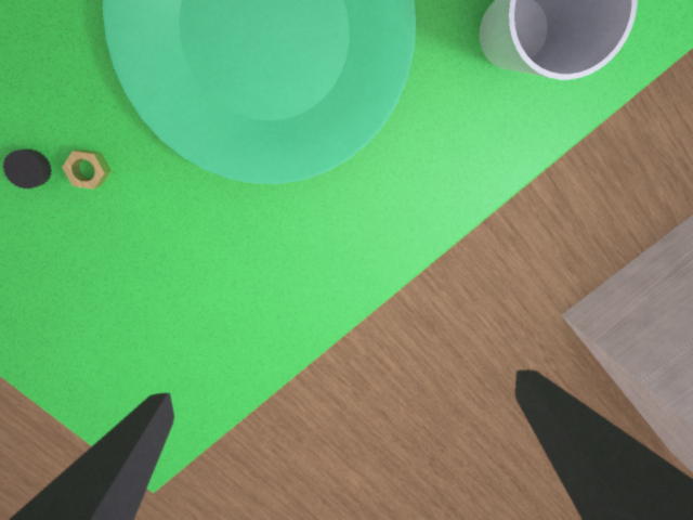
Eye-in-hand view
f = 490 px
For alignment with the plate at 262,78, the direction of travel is left.
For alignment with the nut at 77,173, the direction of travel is left.
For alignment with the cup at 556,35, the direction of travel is right.
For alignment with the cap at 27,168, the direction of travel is left.
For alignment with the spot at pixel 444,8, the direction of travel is right.
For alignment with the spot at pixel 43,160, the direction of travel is left.
